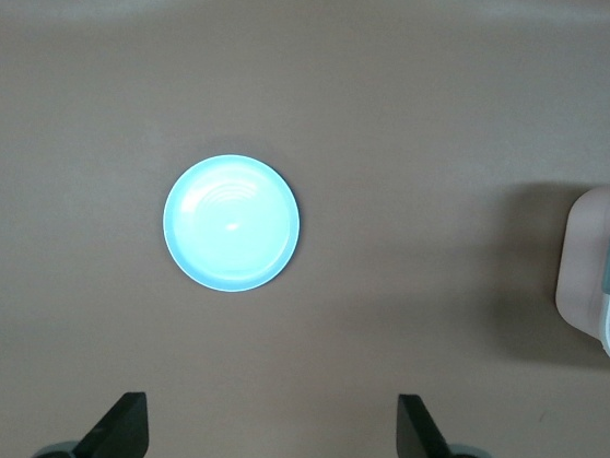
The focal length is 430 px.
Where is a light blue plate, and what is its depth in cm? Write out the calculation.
Pixel: (231, 210)
Edge pixels: (231, 155), (231, 291)
Span in the image = 291 − 155 = 136 px
Real span ≈ 18.5 cm
Distance from the camera = focal length × real span / span in the image = 430 × 18.5 / 136 = 58.5 cm
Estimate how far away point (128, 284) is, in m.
0.604
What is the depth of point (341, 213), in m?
0.589
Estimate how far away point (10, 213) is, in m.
0.597
